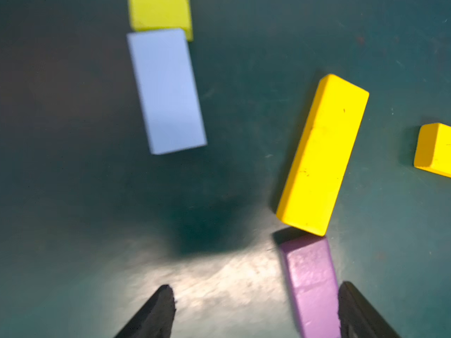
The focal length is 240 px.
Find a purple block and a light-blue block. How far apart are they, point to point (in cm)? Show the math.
Purple block: pixel (312, 277), depth ~ 14.3 cm
Light-blue block: pixel (159, 48), depth ~ 12.5 cm
Gap in the image plane ~ 14.9 cm
Depth gap = 14.3 - 12.5 = 1.8 cm
Straight-line distance = sqrt(gap in the image plane**2 + depth gap**2) = sqrt(14.9**2 + 1.8**2) = 15.0 cm
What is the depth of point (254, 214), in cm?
15.0
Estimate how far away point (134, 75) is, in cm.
13.7
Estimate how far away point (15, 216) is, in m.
0.127
